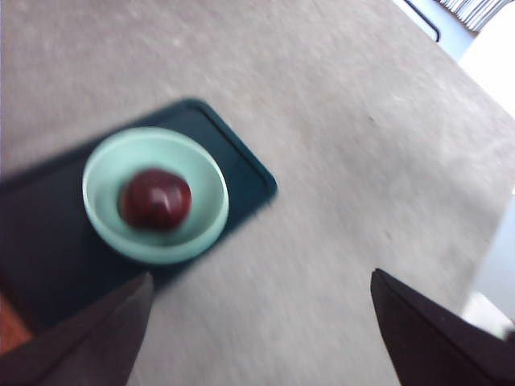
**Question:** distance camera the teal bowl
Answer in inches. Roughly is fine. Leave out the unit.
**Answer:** 13

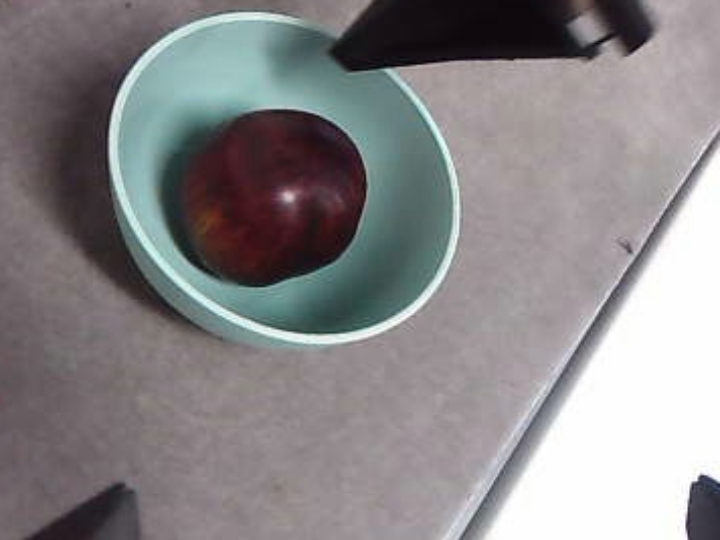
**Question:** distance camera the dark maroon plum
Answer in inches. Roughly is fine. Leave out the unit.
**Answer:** 11

